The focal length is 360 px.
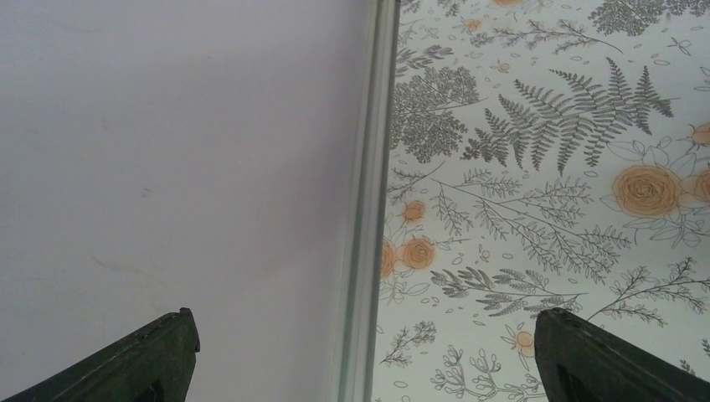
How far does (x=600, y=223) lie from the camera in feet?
0.869

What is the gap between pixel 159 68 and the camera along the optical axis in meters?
0.203

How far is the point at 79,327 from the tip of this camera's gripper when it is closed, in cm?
14.6

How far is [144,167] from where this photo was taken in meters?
0.193

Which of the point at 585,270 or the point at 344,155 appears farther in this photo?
the point at 344,155

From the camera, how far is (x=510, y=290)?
0.907 feet

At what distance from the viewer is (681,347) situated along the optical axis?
22.4 cm

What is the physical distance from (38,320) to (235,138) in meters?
0.148

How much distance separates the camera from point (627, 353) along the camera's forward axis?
0.066 metres

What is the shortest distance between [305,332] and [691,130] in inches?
13.40

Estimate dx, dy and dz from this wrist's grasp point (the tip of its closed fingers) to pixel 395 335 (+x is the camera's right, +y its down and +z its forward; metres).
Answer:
(0.031, 0.079, 0.208)

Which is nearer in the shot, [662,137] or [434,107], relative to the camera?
[662,137]

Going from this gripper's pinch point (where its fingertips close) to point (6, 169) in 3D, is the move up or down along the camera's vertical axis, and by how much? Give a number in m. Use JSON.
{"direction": "up", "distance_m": 0.046}

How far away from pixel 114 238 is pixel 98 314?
0.036 metres

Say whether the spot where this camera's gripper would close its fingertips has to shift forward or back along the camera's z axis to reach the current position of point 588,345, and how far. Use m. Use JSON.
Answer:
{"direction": "back", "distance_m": 0.023}

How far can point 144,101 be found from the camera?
0.194 m

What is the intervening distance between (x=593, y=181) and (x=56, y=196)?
1.099 feet

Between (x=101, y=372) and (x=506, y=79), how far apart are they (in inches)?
14.12

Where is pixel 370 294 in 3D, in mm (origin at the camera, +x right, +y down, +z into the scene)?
(13, 88, 337)

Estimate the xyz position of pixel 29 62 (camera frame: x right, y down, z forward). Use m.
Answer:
(-0.136, -0.057, 0.150)

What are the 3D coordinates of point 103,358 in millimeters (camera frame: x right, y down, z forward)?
(-48, 30, 67)

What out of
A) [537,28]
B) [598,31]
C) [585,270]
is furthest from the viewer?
[537,28]

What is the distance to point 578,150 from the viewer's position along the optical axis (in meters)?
0.288

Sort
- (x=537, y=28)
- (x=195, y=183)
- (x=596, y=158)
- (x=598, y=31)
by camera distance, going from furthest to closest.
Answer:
(x=537, y=28) > (x=598, y=31) > (x=596, y=158) > (x=195, y=183)

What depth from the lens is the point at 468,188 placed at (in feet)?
1.040

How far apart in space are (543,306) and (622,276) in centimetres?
5.6
